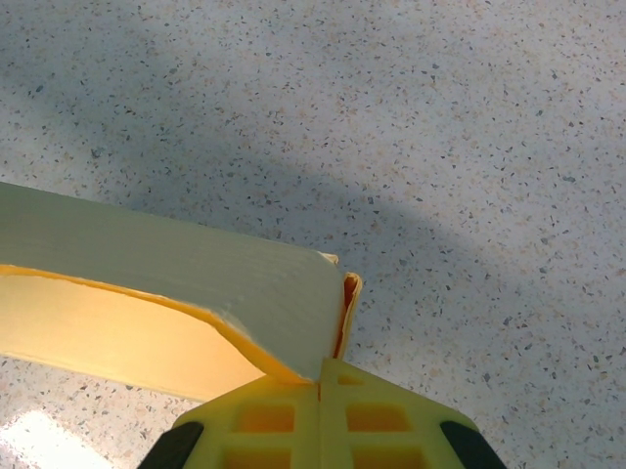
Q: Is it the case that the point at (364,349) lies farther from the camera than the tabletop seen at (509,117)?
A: No.
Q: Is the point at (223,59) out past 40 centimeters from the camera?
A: No.
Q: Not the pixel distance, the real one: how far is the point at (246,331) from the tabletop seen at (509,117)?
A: About 23.4 centimeters.
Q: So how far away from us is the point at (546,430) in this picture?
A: About 18.8 centimeters.
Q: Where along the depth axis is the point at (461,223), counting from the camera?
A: About 21.9 centimeters.
